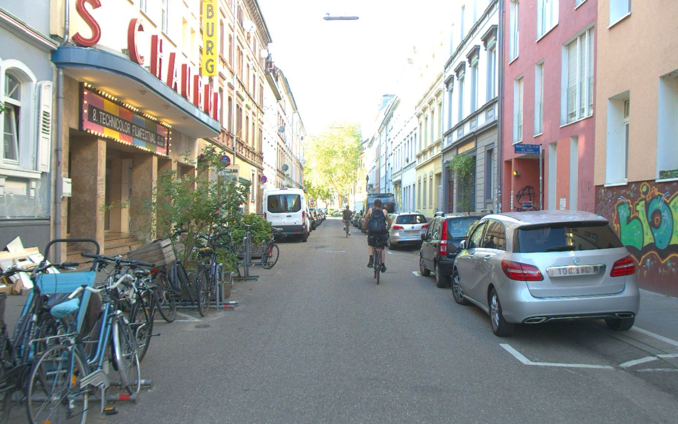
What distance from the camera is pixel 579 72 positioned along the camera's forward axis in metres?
14.9

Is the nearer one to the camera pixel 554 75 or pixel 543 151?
pixel 554 75

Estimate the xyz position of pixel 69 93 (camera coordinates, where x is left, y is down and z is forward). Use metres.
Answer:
(5.77, -2.42, 12.70)

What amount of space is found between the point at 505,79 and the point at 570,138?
21.1 feet

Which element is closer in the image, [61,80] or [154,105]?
[61,80]

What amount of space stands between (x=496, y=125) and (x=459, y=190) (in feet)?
23.5

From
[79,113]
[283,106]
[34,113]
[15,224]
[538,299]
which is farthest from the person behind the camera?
[283,106]

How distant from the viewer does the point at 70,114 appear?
12713 mm

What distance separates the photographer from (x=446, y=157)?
106 feet

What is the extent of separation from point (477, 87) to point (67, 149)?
18.6 metres

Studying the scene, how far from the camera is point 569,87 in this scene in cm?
1576

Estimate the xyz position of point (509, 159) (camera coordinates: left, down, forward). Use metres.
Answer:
(-6.06, -1.78, 20.82)

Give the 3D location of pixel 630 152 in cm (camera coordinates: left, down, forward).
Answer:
(-591, -114, 1188)

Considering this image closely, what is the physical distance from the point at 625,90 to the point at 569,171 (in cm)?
348

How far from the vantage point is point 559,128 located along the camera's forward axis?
52.2 feet

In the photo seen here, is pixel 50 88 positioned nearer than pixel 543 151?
Yes

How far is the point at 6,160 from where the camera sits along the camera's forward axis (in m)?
10.5

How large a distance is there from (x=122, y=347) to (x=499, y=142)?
18.7 m

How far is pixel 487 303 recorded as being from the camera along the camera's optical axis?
335 inches

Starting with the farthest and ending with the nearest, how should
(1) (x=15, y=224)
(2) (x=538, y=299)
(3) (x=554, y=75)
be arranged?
(3) (x=554, y=75) > (1) (x=15, y=224) > (2) (x=538, y=299)

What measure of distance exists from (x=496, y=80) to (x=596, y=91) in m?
8.95

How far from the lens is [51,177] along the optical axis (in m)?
12.0

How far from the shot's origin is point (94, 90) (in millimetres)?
13729
